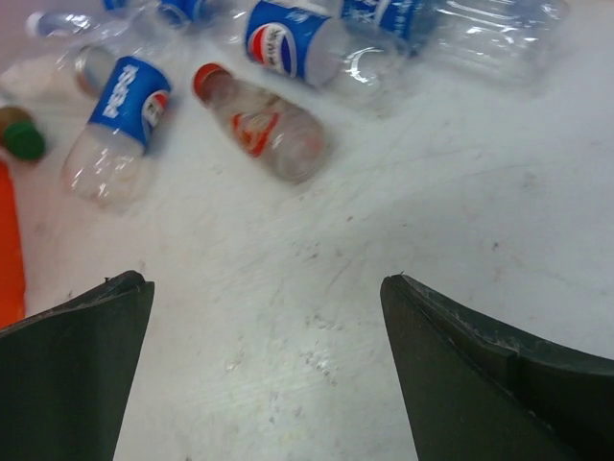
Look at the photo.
> Work out how far the red-capped bottle @ (267, 126) is from the camera's viewpoint.
12.4 in
> Work out how far point (72, 252) is from the camera's viewpoint.
15.5 in
> Work out how far point (487, 263) is from the camera's viewpoint.
11.9 in
> Work out how far point (559, 312) is from the camera's viewpoint.
11.1 in
> Work out how far point (220, 362) is from the camera's viewpoint.
12.6 in
> Work out how far point (218, 381) is from the camera's viewpoint.
12.4 in
